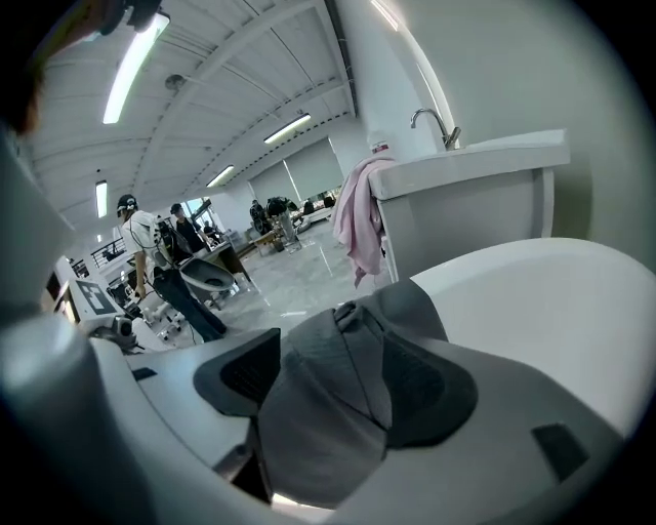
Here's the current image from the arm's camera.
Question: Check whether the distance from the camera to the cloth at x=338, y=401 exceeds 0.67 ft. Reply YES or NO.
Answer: NO

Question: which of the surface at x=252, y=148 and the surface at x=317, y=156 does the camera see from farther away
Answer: surface at x=317, y=156

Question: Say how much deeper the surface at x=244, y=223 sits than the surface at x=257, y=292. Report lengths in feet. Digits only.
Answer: 10.2

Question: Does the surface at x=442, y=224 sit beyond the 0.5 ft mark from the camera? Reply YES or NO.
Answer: YES

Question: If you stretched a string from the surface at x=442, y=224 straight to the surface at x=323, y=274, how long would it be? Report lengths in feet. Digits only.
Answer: 5.1

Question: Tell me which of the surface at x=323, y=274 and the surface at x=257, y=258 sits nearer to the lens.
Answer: surface at x=323, y=274

